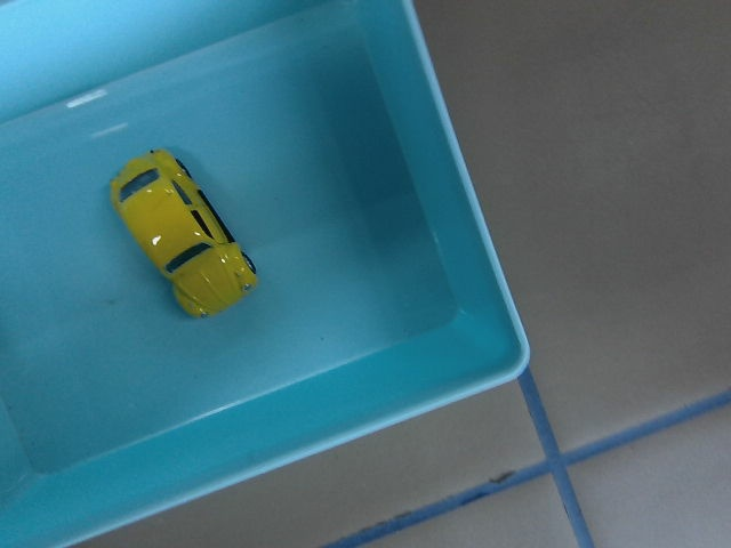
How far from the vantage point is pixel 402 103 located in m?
0.314

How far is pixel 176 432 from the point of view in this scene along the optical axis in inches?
13.59

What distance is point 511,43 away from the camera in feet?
1.119

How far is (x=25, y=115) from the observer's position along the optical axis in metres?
0.330

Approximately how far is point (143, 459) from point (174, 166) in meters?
0.179

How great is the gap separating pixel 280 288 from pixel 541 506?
0.237 metres

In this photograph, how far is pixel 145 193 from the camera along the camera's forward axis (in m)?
0.303

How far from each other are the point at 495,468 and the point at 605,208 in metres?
0.193

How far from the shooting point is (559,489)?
0.369 metres

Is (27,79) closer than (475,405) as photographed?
Yes

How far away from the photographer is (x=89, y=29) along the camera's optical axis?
27.1cm

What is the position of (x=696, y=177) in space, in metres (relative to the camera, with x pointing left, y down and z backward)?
(-0.221, -0.064, -0.354)

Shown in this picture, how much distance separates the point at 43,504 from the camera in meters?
0.309

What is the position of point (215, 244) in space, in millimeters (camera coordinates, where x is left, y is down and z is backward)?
(89, -16, -312)

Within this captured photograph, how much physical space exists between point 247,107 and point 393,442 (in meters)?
0.241

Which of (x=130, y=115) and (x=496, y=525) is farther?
(x=496, y=525)

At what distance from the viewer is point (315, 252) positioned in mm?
345

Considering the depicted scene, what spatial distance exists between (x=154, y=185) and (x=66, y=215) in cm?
7.9

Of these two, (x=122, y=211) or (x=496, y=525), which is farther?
(x=496, y=525)

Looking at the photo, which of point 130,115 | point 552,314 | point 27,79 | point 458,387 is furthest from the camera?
point 552,314

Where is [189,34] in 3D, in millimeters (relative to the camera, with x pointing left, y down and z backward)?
(106, -141, -313)

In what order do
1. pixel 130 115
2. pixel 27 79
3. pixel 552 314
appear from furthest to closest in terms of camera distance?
1. pixel 552 314
2. pixel 130 115
3. pixel 27 79

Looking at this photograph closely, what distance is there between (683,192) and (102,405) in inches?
16.22
